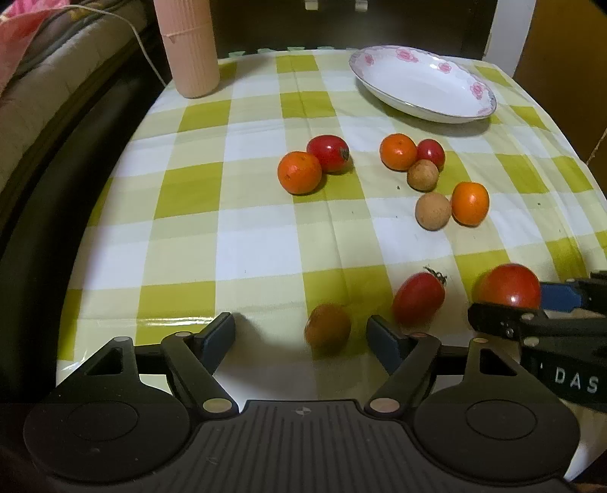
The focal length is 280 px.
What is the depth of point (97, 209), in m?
0.201
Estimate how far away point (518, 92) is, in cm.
30.0
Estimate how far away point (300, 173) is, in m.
0.192
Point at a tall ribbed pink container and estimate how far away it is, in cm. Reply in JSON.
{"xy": [190, 81], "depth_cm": 26.0}
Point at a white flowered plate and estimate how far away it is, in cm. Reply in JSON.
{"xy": [431, 88], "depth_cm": 28.4}
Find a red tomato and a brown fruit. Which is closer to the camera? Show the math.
Red tomato: at (332, 151), depth ≈ 20.0 cm
Brown fruit: at (327, 327), depth ≈ 14.7 cm
Comparison: 14.7 < 20.0
Closer: brown fruit
